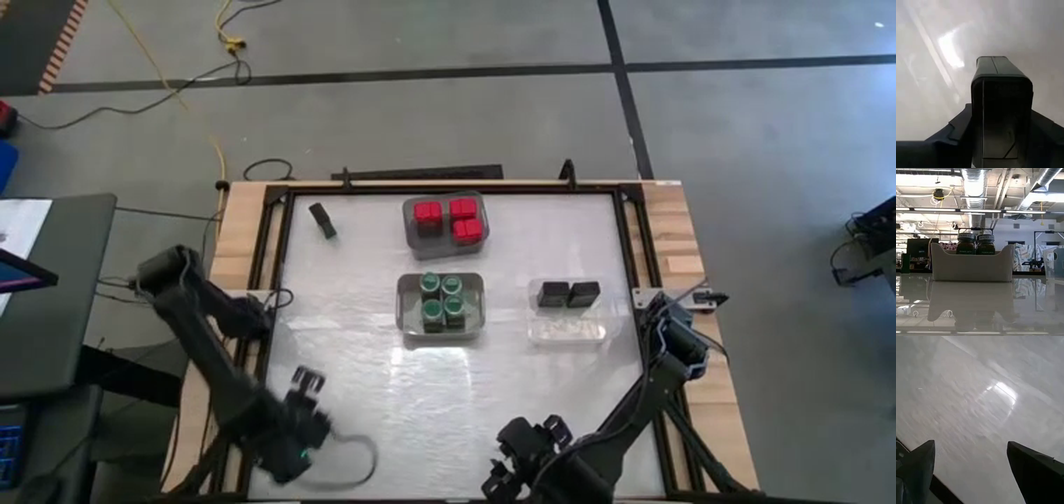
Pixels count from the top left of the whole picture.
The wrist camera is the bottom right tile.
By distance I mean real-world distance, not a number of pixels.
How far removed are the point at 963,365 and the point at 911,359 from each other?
9.9 centimetres

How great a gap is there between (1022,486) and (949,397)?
19.0 centimetres

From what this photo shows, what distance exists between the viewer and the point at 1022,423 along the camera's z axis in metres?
0.239

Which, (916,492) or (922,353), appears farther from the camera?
(922,353)

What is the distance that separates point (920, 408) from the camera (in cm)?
24.7

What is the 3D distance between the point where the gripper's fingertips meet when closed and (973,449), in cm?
12.9

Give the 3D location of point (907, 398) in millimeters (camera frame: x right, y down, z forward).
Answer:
(-127, -37, 250)

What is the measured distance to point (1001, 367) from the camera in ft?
0.829

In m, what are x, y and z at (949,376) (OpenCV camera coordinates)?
(-0.053, -0.075, 0.253)

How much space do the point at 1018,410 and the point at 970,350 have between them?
0.128 metres

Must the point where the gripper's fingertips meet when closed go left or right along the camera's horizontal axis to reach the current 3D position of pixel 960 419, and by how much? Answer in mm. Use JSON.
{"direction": "left", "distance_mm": 25}

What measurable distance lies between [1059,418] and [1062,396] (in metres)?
0.034

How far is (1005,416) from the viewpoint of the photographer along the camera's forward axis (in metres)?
0.241

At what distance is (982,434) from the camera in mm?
238

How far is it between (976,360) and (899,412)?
0.160 meters

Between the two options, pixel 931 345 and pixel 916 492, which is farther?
pixel 931 345

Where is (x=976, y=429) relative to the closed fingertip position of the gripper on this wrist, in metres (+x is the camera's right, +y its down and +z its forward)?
(-0.001, -0.003, 0.130)

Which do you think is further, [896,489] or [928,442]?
[928,442]

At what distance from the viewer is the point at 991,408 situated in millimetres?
243

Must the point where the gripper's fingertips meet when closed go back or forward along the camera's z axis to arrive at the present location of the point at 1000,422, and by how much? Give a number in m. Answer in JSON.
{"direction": "forward", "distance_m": 0.130}

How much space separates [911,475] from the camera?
6.1 cm

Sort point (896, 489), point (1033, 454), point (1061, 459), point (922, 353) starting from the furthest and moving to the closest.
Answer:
point (922, 353) → point (1061, 459) → point (1033, 454) → point (896, 489)

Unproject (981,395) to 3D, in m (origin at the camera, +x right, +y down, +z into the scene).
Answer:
(0.001, -0.039, 0.247)

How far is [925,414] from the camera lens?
245mm

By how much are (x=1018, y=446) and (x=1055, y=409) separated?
17.1 centimetres

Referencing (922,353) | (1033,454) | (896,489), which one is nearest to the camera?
(896,489)

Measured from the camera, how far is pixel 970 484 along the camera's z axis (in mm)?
228
